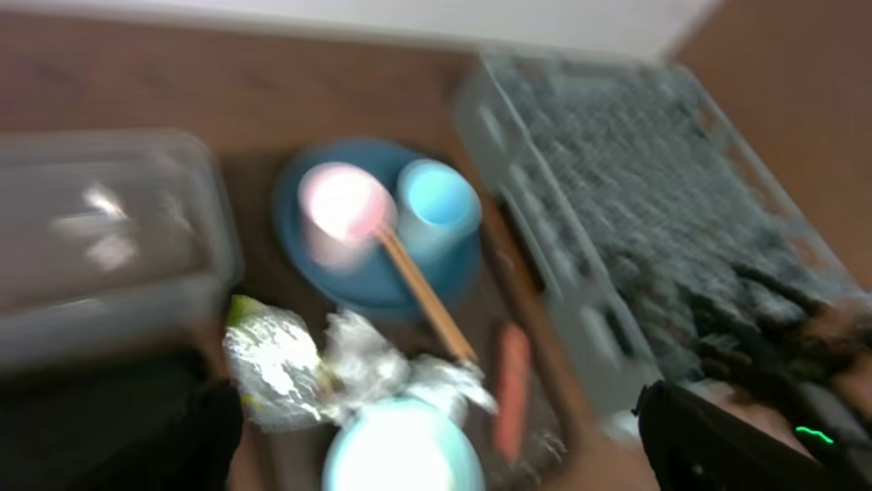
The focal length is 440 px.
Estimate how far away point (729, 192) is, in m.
0.778
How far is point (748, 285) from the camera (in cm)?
45.3
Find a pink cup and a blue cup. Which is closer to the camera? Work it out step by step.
Pink cup: at (346, 203), depth ≈ 40.8 cm
Blue cup: at (440, 206), depth ≈ 46.2 cm
Comparison: 40.8 < 46.2
Answer: pink cup
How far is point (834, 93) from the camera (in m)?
0.743
